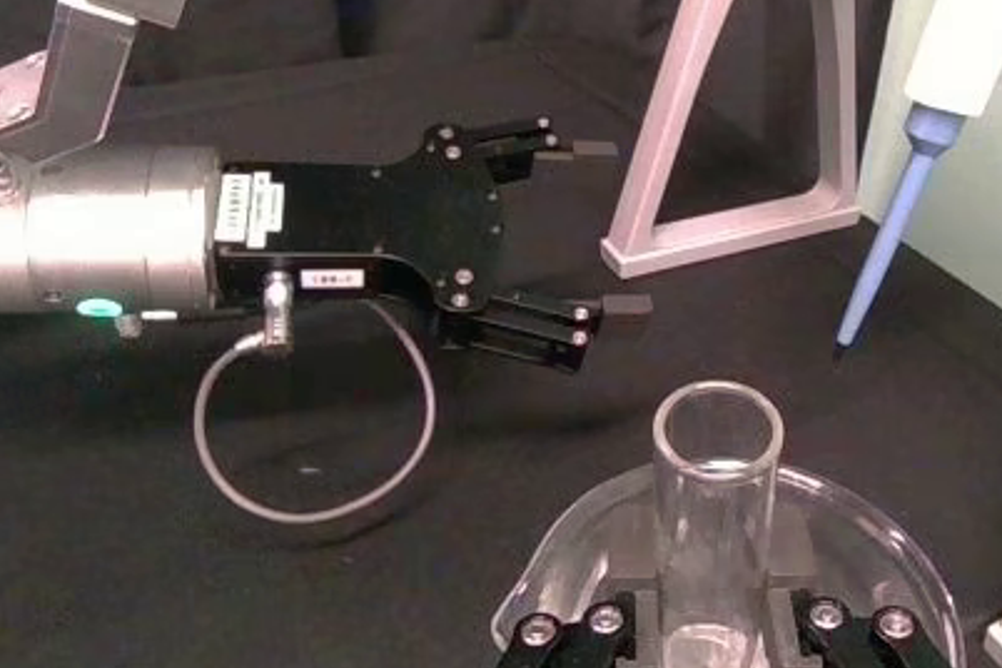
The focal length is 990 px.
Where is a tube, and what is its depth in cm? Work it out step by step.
Position in the image: (719, 429)
Edge pixels: (656, 558), (768, 558)
Span in pixels = 768 - 656 = 112 px
Real span: about 1.6 cm
Depth = focal length * real span / span in pixels = 990 * 1.6 / 112 = 14.1 cm
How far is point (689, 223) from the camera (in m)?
0.55
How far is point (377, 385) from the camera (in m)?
0.43
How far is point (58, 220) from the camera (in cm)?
30.0
